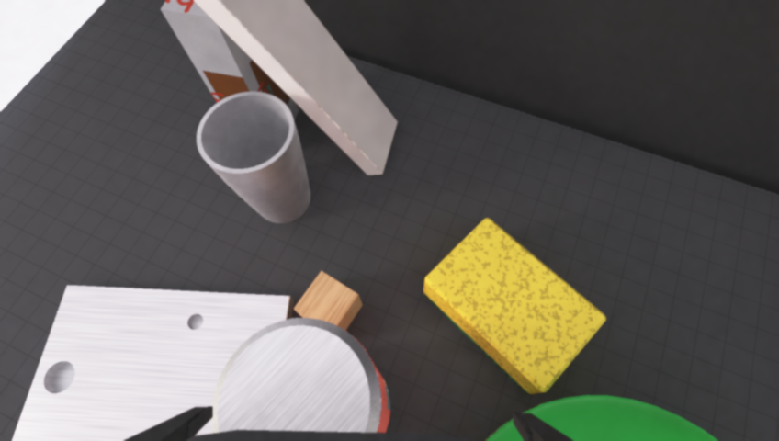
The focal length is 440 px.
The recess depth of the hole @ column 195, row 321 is 6mm.
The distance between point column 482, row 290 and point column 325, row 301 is 97mm.
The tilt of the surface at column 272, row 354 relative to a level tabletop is 0 degrees.
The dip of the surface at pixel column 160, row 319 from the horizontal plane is 0 degrees.
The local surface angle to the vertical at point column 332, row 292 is 90 degrees.
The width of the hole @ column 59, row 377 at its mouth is 20mm.
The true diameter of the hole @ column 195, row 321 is 11mm.
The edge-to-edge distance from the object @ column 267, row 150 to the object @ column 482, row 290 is 103mm.
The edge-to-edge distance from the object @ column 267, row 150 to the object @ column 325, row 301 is 53mm.
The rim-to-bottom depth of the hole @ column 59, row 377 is 8mm.
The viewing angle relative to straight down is 24 degrees.
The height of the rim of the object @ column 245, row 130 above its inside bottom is 84mm.
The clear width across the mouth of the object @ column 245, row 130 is 52mm.
